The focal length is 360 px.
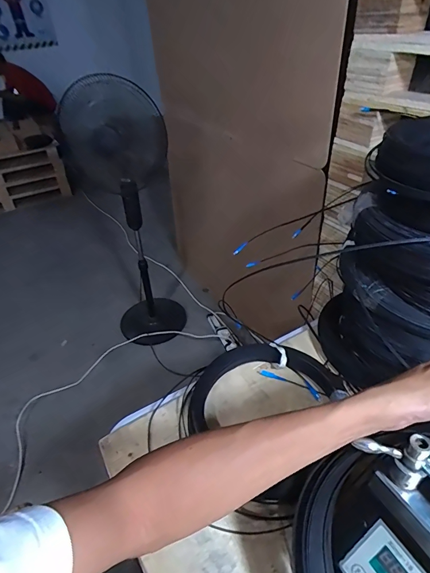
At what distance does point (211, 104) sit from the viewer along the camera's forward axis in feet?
4.65

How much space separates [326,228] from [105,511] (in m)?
1.09

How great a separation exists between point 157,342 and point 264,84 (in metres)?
1.34

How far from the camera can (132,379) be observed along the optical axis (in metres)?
1.69

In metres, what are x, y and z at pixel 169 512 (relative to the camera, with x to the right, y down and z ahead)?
(-0.040, 0.197, 0.311)

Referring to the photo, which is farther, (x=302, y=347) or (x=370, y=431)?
(x=302, y=347)

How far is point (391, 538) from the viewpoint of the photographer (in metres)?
0.38

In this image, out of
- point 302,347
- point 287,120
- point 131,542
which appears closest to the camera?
point 131,542

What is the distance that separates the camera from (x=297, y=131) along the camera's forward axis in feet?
5.48

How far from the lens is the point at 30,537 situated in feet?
0.80

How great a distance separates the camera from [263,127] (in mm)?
1614

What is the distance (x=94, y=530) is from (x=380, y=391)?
0.28 metres

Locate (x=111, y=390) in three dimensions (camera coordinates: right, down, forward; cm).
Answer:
(-48.5, 48.7, 166.3)

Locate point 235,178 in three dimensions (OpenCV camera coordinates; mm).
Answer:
(103, -557, 1829)

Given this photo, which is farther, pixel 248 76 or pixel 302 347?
pixel 248 76

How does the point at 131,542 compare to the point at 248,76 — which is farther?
the point at 248,76

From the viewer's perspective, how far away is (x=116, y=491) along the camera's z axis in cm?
30.6

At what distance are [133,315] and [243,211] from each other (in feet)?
2.84

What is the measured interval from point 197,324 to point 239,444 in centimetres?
171.7

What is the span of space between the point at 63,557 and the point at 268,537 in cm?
38.4

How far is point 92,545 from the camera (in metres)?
0.28

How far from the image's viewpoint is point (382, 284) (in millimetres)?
635

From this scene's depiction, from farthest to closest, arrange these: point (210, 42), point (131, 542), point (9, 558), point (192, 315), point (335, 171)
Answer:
1. point (192, 315)
2. point (210, 42)
3. point (335, 171)
4. point (131, 542)
5. point (9, 558)
